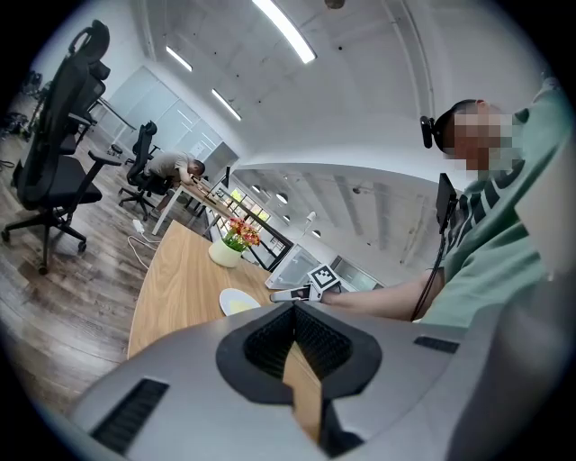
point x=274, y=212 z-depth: 23.6 feet
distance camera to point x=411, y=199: 8.2 feet
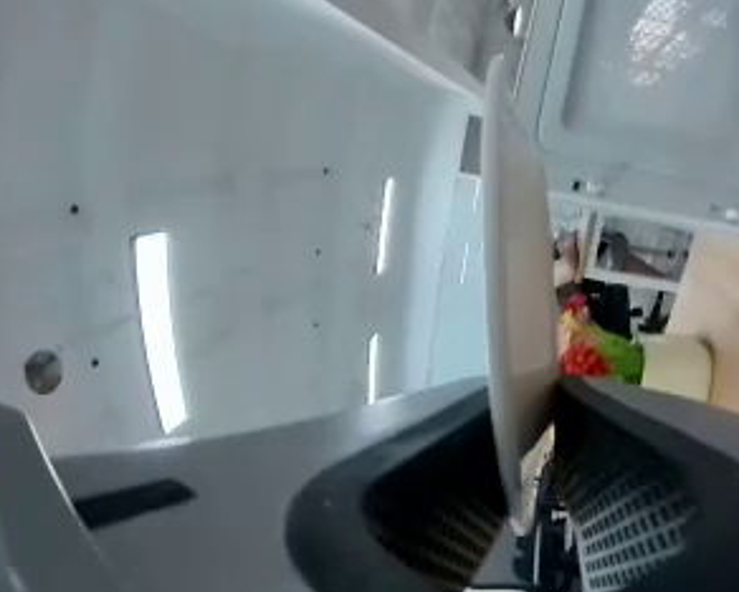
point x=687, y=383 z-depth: 1.0 feet
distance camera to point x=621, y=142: 0.7 feet
